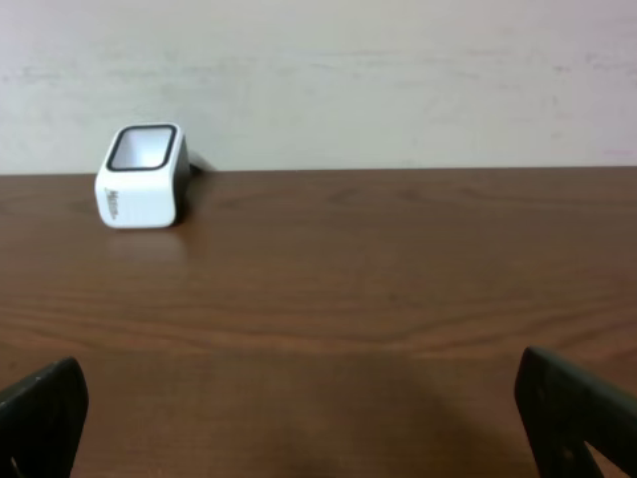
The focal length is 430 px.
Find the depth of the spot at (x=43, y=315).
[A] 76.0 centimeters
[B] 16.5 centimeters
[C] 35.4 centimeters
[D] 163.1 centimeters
[C] 35.4 centimeters
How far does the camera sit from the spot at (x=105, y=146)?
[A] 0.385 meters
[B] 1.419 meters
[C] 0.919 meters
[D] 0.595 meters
[D] 0.595 meters
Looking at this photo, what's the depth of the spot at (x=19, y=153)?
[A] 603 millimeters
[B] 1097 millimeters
[A] 603 millimeters
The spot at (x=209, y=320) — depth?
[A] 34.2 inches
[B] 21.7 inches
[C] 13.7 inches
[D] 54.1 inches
[C] 13.7 inches
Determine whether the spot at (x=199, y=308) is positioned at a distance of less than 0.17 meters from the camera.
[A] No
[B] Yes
[A] No
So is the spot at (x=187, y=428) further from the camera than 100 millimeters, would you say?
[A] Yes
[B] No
[A] Yes
